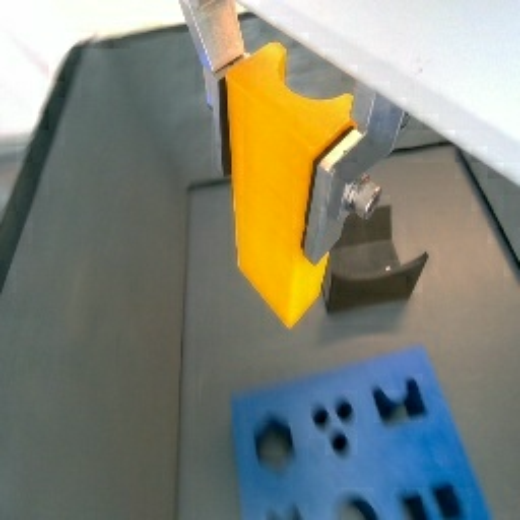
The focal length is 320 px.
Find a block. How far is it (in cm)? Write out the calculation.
Location: (372, 439)
Edge pixels: (235, 456), (456, 432)
Size in the image = √((456 - 235)² + (456 - 432)²) = 222 px
Physical size ≈ 22.9 cm
Depth = focal length · physical size / size in the image = 320 · 22.9 / 222 = 33.0 cm
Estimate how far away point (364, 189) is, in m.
0.110
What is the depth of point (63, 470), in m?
0.293
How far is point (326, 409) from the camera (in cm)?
34.7
